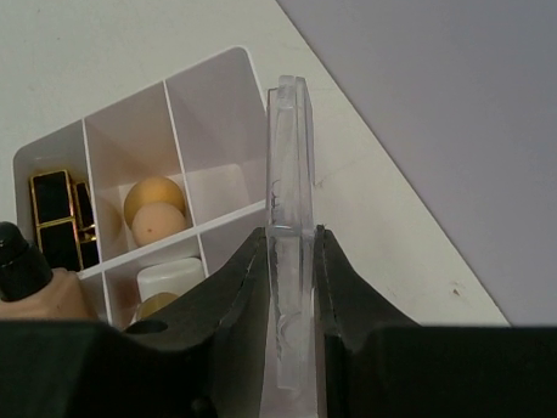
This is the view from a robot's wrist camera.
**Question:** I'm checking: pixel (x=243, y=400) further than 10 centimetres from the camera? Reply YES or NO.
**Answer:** NO

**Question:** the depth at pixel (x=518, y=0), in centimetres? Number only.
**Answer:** 22.3

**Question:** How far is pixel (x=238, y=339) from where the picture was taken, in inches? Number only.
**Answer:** 3.1

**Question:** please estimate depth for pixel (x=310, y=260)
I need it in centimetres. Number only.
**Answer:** 13.1

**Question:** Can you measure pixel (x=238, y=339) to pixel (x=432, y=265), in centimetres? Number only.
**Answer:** 31.3

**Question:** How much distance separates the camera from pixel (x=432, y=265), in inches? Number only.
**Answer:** 14.3

